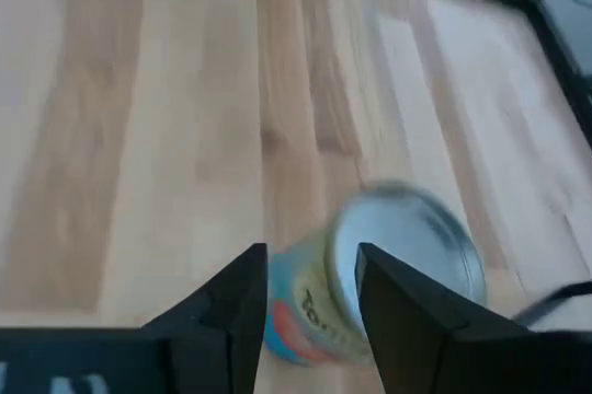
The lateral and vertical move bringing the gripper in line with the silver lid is 32 mm to the right and 3 mm up.
